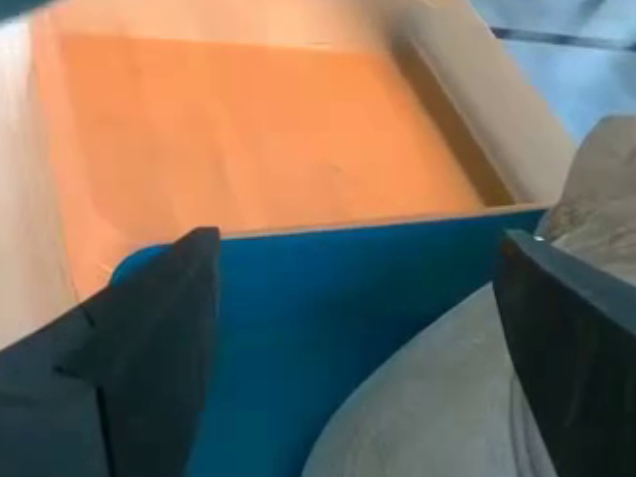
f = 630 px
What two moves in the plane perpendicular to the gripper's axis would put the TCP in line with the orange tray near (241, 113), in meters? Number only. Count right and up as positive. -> [-0.042, -0.037]
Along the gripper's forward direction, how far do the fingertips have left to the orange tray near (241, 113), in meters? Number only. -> 0.240
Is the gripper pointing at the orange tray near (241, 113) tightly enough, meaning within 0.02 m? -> no
